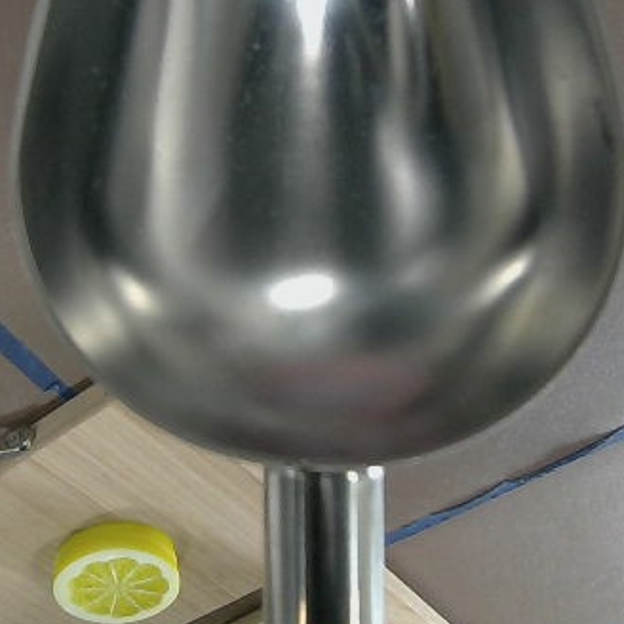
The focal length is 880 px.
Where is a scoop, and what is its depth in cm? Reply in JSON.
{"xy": [318, 153], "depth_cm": 9.3}
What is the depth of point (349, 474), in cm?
10.8
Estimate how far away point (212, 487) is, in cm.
40.8
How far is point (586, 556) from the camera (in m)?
0.509
